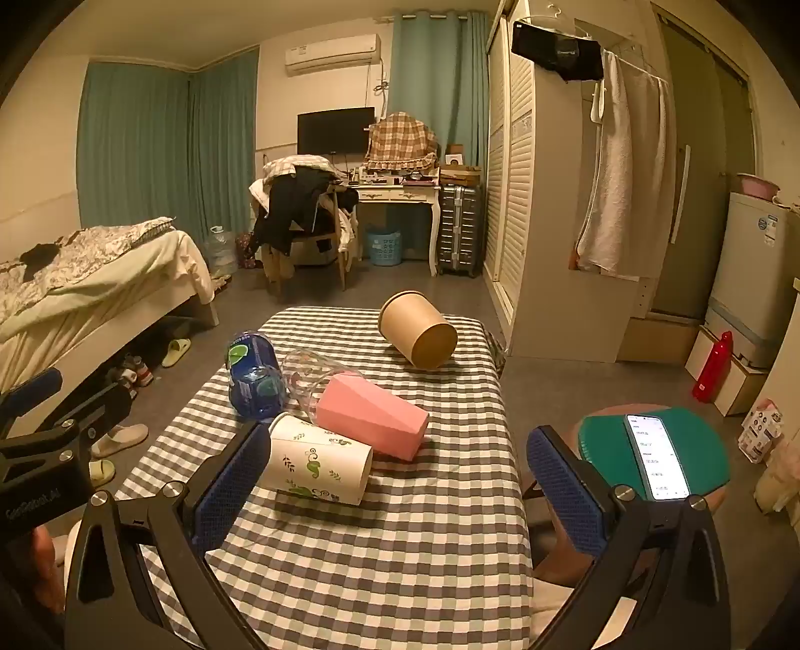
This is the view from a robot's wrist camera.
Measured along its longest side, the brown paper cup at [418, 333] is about 4.7 inches.
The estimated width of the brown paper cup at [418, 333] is 3.0 inches.
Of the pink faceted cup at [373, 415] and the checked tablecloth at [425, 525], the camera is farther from the pink faceted cup.
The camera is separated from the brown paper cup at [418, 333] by 15.3 inches.
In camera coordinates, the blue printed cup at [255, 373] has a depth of 12.0 inches.
